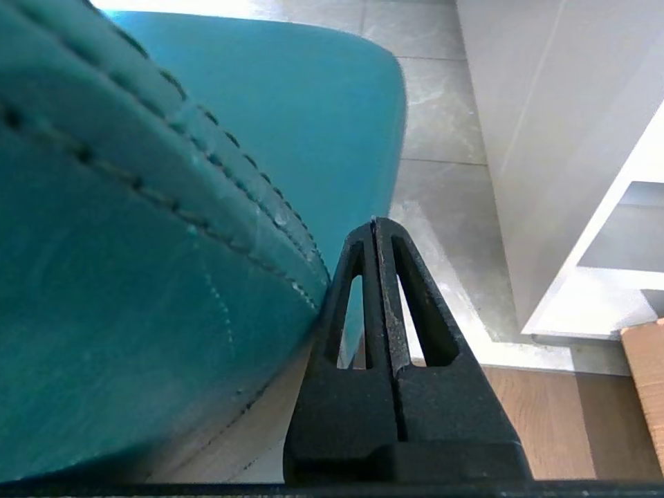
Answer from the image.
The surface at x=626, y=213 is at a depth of 94.6 cm.
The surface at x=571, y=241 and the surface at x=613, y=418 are 35.9 cm apart.
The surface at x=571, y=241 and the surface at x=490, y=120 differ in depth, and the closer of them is the surface at x=571, y=241.
